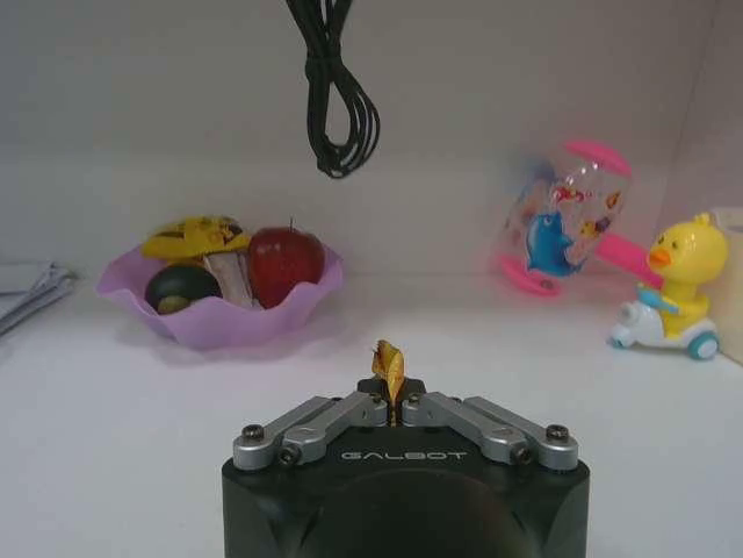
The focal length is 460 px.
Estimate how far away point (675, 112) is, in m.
0.55
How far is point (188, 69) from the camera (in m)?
0.46
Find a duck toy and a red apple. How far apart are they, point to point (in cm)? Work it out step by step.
Duck toy: at (669, 319), depth ~ 39.6 cm
Red apple: at (285, 255), depth ~ 41.2 cm
Gap across the image ~ 34.4 cm
Depth gap = 41.2 - 39.6 = 1.6 cm
Distance = sqrt(gap across the image**2 + depth gap**2) = sqrt(34.4**2 + 1.6**2) = 34.4 cm
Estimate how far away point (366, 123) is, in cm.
29.3
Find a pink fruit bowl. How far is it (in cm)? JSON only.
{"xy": [213, 324], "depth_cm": 34.9}
